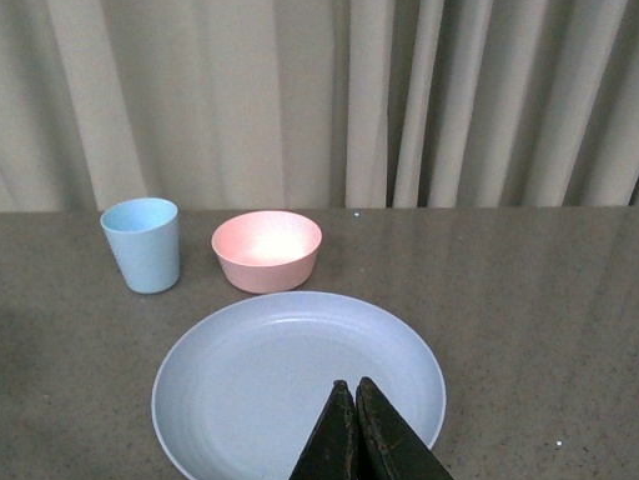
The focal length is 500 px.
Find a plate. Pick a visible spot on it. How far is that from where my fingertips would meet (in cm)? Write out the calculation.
Where the fingertips would meet: at (351, 392), depth ≈ 10.0 cm
Plate: at (243, 381), depth ≈ 41.2 cm
Forward = object depth − fingertip depth = 41.2 − 10.0 = 31.2 cm
Right of the fingertips ≈ -6.5 cm
Down from the fingertips ≈ 6.1 cm
Distance = √(forward² + right² + down²) = √(31.2² + (-6.5)² + 6.1²) = 32.4 cm
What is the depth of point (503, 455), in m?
0.361
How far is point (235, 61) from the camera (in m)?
0.582
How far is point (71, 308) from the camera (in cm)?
51.3
